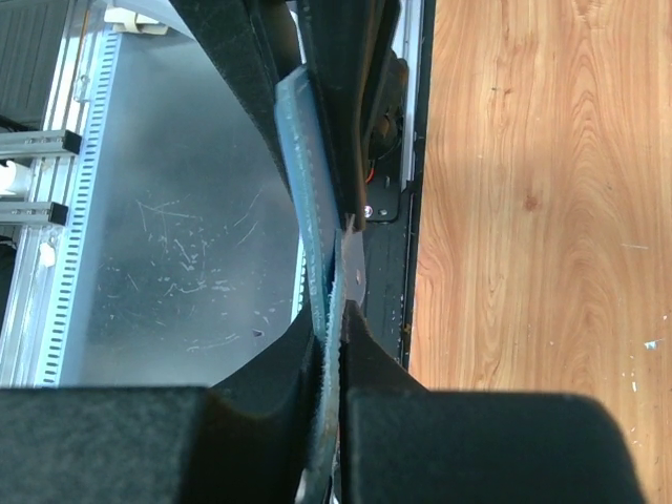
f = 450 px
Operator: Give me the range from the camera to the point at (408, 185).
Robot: 51.1 cm.
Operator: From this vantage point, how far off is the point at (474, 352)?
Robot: 45.7 cm.
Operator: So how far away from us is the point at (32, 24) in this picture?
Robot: 207.1 cm.
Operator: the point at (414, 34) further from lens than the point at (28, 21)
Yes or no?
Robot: No.
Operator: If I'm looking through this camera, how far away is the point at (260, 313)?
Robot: 54.1 cm.
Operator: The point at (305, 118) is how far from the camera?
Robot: 10.1 cm.
